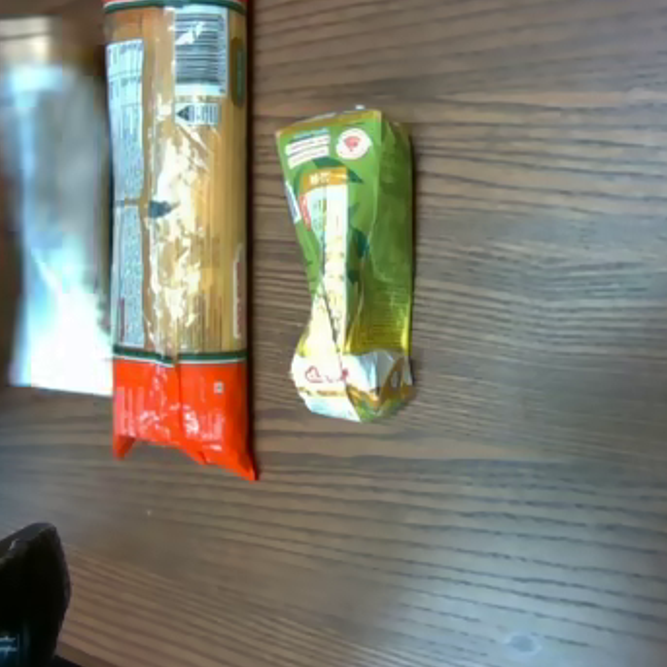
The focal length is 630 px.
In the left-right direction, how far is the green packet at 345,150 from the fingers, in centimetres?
left: 1.1 cm
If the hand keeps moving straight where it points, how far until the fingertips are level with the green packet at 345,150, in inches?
~8.2 in
